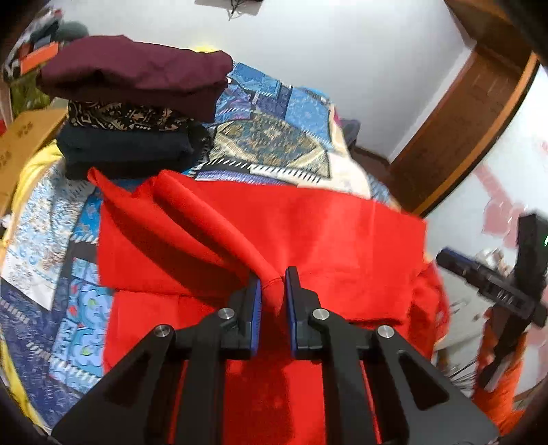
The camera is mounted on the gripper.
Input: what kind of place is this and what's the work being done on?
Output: It looks like a bedroom, with the work being done on a bed covered in a patchwork-print cloth.
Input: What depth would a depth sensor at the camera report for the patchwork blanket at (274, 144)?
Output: 38.1 centimeters
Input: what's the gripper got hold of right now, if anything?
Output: The gripper is pinching a piece of red fabric between its black jaws.
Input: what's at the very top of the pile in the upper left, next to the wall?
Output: folded dark maroon cloth
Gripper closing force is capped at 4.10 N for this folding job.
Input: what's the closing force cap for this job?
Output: The closing force is capped at 4.10 N.
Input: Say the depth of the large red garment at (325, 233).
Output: 22.4 centimeters
